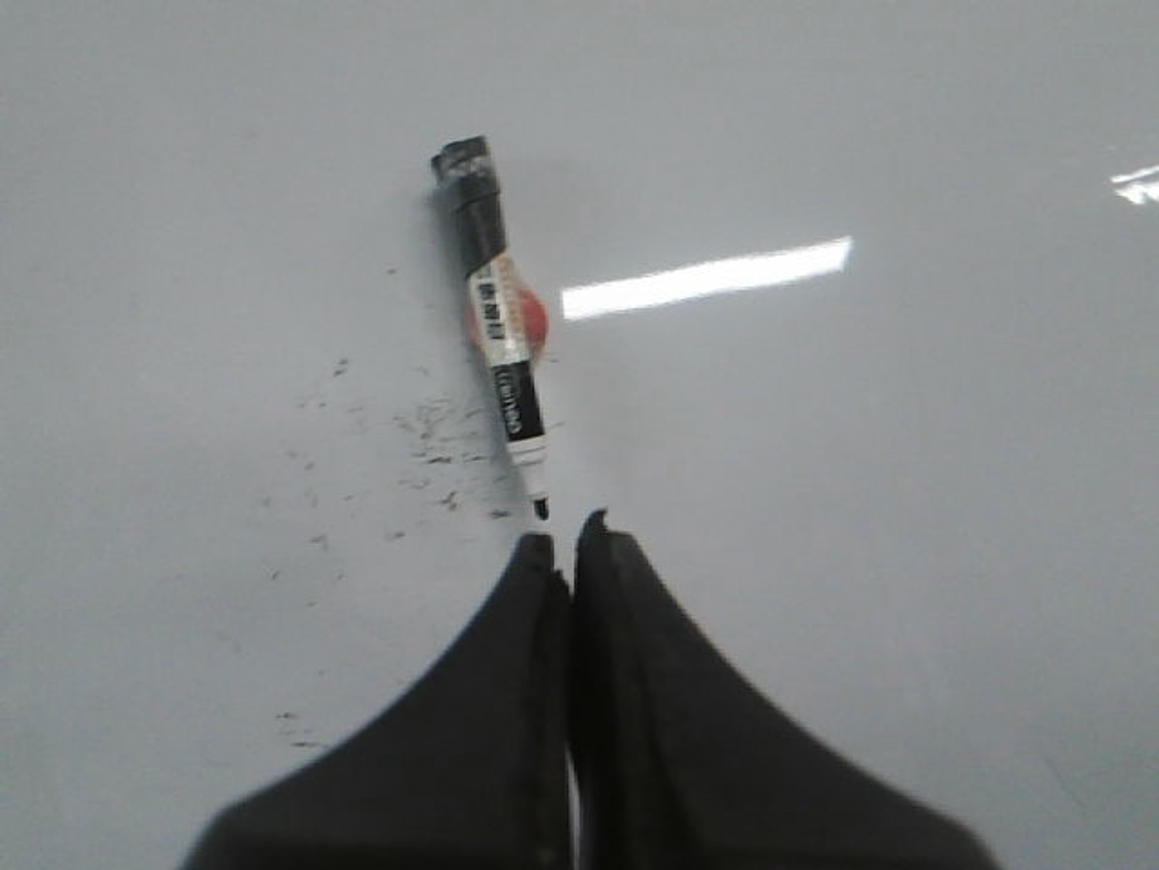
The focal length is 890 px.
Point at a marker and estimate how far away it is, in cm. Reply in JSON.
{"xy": [464, 171], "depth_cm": 30.9}
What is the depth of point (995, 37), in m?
0.346
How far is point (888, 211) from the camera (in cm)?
34.7
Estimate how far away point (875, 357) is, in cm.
35.0
